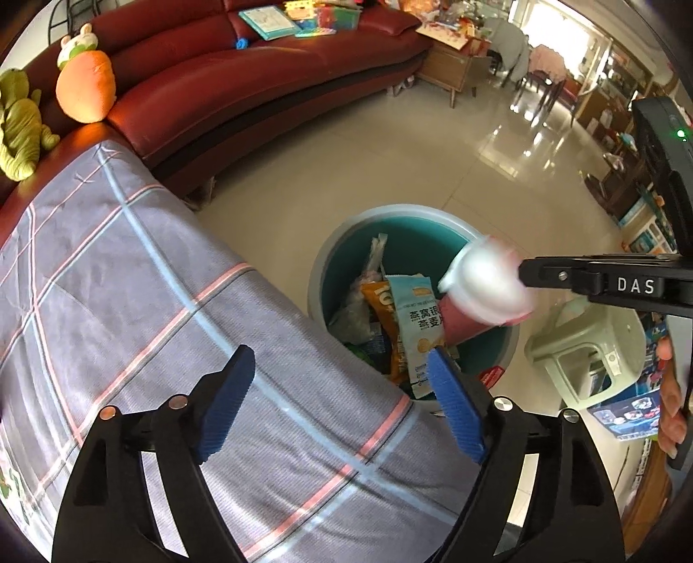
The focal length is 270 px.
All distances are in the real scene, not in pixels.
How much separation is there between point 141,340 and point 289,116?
930 millimetres

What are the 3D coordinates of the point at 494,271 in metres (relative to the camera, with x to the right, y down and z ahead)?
(0.111, -0.007, 0.167)

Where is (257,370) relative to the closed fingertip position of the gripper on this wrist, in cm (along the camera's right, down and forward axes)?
(-4.9, 1.9, 2.1)

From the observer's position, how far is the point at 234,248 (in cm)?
76.4

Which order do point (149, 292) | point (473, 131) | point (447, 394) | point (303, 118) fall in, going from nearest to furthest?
1. point (447, 394)
2. point (149, 292)
3. point (303, 118)
4. point (473, 131)

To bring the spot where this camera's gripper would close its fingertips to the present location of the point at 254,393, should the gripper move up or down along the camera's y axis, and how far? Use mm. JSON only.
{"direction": "down", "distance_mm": 33}

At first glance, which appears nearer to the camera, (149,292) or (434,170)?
(149,292)

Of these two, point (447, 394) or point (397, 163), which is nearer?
point (447, 394)

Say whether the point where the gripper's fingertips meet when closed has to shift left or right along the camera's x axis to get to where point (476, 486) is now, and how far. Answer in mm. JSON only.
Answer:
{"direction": "right", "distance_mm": 32}

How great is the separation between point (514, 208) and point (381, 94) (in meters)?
1.08

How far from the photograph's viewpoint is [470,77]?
124.6cm

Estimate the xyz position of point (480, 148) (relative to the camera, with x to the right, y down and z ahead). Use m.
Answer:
(0.781, -0.737, 1.185)

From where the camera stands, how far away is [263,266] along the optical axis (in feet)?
2.44

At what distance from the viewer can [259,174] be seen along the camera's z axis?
0.92 metres

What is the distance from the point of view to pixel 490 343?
0.859 ft

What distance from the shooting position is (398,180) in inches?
37.76

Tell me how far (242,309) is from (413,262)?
0.27 metres

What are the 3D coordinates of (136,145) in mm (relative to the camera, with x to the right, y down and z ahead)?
(-486, -328, 440)

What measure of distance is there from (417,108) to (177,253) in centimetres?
164.8

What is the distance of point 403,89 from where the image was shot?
4.782 ft

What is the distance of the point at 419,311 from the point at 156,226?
10.88 inches

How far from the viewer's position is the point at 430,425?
0.14 meters

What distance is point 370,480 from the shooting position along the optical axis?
12.5 cm

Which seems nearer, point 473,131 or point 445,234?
point 445,234

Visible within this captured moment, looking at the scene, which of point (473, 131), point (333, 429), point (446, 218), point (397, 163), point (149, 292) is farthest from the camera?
point (473, 131)

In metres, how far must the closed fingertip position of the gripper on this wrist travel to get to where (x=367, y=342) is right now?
0.19

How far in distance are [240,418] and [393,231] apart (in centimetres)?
26.9
